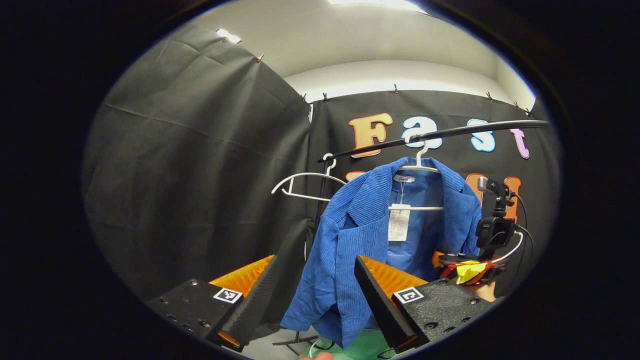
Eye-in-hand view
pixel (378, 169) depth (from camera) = 32 centimeters
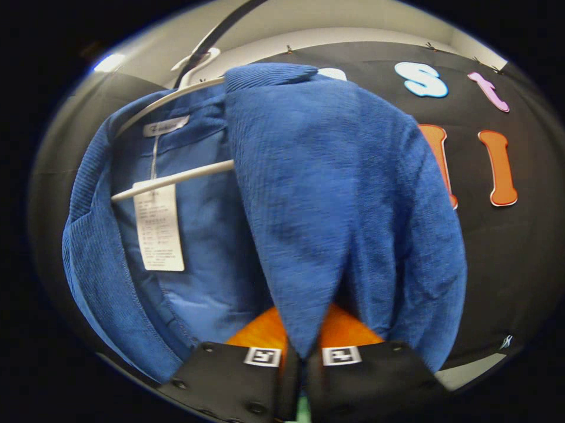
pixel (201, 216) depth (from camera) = 15 centimeters
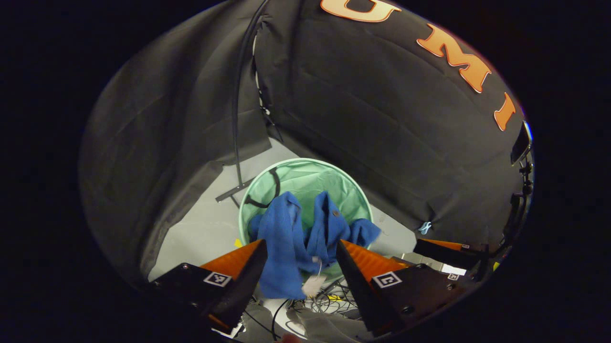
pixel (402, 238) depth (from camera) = 89 centimeters
